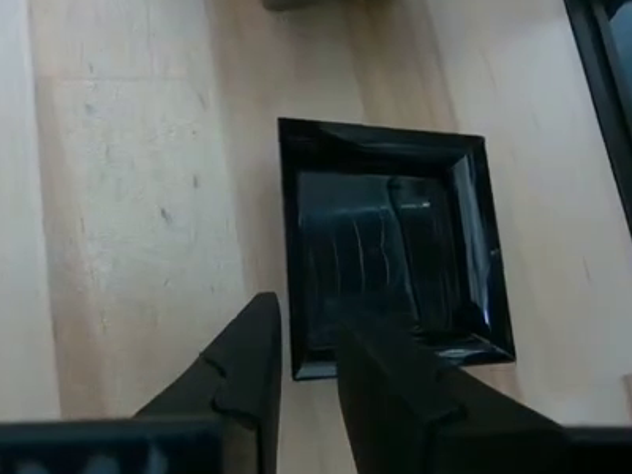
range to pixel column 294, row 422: 12.7 centimeters
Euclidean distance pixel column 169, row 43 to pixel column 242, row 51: 2.0 centimeters
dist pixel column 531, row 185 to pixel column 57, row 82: 14.6 centimeters
